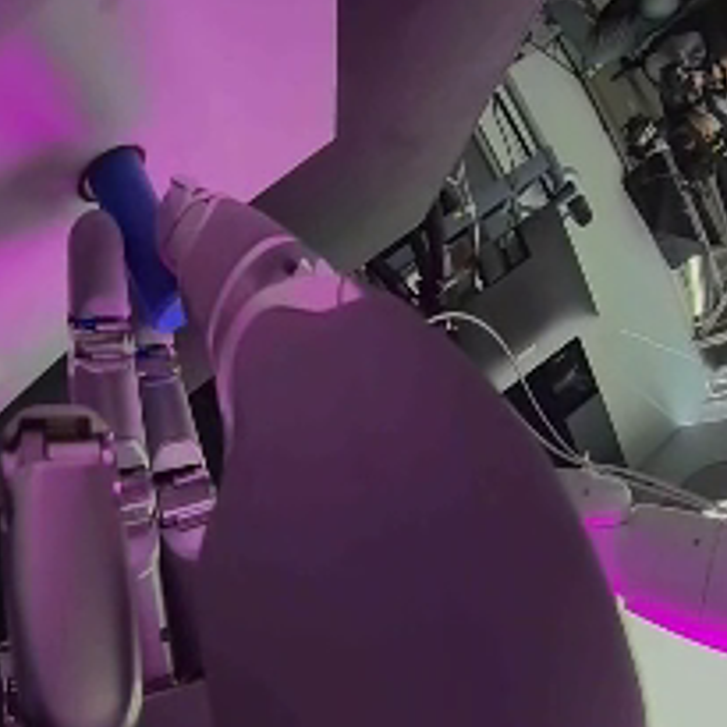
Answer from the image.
Q: Give me the range from the camera to the small blue peg located at (132, 232). Give it in m. Digits only.
A: 0.115
Q: From this vantage point, how far off is the point at (519, 179) (m)? Digits only.
A: 1.373
Q: I'd like the distance from the camera to the point at (118, 171). Give it in m. Digits only.
A: 0.113
